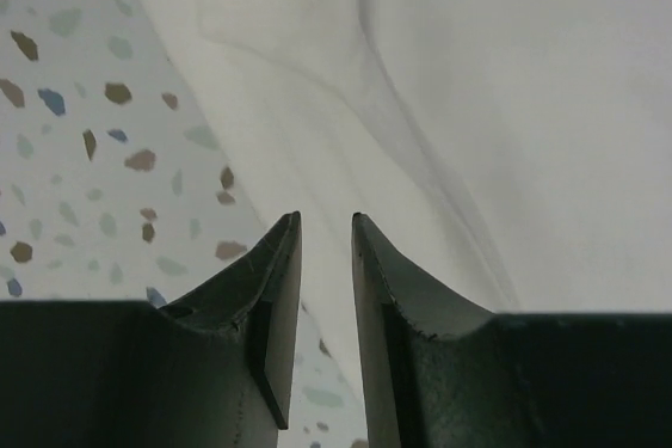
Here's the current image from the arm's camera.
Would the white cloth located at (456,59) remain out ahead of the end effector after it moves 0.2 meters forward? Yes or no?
No
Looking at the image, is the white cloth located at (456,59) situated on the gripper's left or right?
For the white cloth located at (456,59), it's right.
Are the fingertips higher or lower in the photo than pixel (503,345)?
The fingertips are higher in the photo.
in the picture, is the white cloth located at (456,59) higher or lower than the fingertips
In the picture, the white cloth located at (456,59) appears higher than the fingertips.
